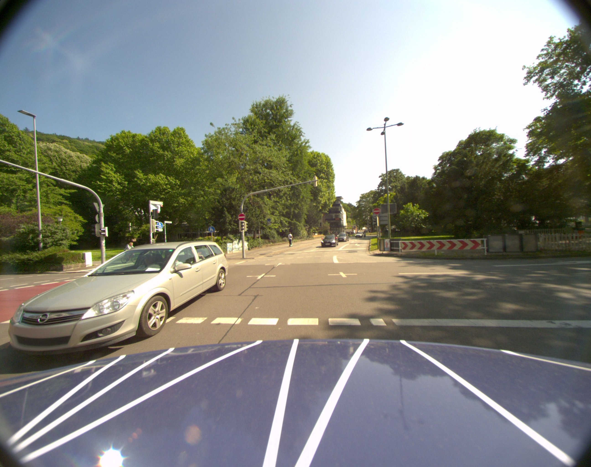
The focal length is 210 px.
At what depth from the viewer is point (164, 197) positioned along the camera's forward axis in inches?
2228

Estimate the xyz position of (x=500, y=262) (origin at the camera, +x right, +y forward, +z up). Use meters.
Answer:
(9.47, 9.64, -1.22)

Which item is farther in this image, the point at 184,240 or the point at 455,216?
the point at 184,240

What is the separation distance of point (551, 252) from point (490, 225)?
8045mm

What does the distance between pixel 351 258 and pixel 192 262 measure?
10976 mm

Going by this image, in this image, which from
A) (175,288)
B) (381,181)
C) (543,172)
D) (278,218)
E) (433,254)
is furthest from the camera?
(381,181)

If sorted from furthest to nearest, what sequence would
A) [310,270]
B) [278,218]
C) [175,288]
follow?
[278,218] > [310,270] > [175,288]

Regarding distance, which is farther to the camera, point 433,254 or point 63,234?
point 63,234

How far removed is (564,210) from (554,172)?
156 inches

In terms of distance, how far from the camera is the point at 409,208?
125 ft

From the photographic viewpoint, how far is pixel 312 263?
12217 mm

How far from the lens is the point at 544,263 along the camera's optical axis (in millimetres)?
8697

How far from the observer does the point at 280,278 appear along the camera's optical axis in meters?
8.28

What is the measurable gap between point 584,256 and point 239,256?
21.0 metres

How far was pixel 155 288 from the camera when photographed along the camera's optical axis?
3520mm

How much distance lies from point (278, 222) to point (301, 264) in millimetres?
20903

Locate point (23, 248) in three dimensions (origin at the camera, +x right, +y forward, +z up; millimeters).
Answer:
(-18980, 14439, -907)

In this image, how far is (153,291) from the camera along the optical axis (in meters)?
3.44

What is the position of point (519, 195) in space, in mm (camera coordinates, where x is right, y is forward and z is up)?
(19026, 17753, 3436)

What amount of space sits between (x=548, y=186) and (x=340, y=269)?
70.1 ft

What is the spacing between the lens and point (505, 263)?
9.31m

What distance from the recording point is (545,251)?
1244cm
